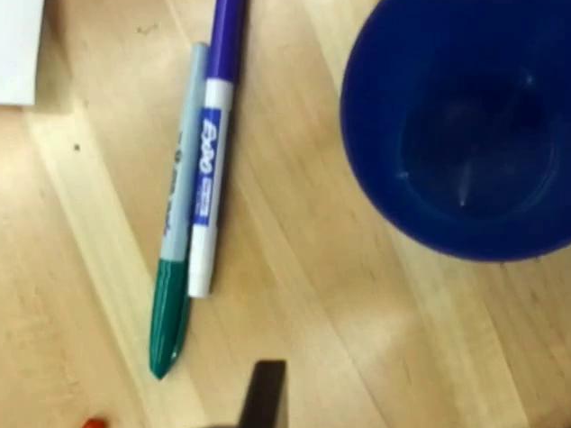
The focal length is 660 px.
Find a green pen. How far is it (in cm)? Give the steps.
Pixel: (170, 298)
Edges: (163, 375), (197, 44)
Span in the image = √((197 − 163)² + (375 − 44)²) = 333 px
True span ≈ 13.9 cm
Depth = focal length × true span / span in the image = 660 × 13.9 / 333 = 27.5 cm
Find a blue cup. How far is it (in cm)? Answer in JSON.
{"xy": [503, 91], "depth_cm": 25.7}
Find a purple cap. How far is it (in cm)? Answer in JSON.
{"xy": [222, 23], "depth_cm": 26.1}
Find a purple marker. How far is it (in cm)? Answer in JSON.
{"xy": [206, 238], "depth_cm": 27.4}
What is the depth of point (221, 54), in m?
0.262
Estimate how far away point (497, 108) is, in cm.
25.8
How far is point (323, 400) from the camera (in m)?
0.286
